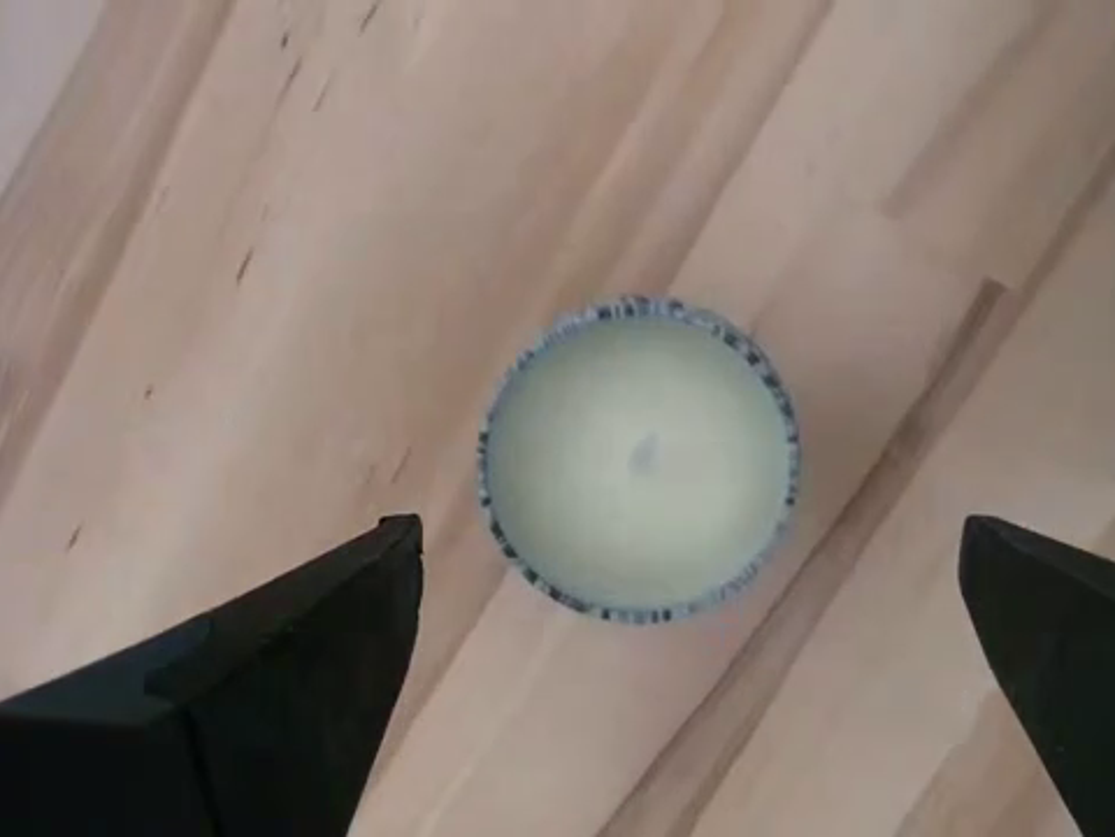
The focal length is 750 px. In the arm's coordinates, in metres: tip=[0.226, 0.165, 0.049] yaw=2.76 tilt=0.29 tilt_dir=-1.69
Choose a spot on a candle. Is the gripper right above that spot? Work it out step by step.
Candle: pixel (639, 431)
Where the gripper would land: (701, 518)
Gap right in the picture ≈ -0.012 m
Gap up in the picture ≈ 0.016 m
Picture right, in the arm's axes = (cos(yaw), sin(yaw)) = (cos(2.76), sin(2.76)) = (-0.928, 0.372)
Picture up, in the arm's axes = (-sin(yaw), cos(yaw)) = (-0.372, -0.928)
Move = gap right * picture right + gap up * picture up = -0.012 * (-0.928, 0.372) + 0.016 * (-0.372, -0.928) = (0.005, -0.019) m
Goal = tip + move = (0.226, 0.165) + (0.005, -0.019) = (0.231, 0.146) m
Length of the move = sqrt(0.005^2 + (-0.019)^2) = 0.01965 m
Lined up (within 0.02 m)? 0.01965 < 0.02, so yes
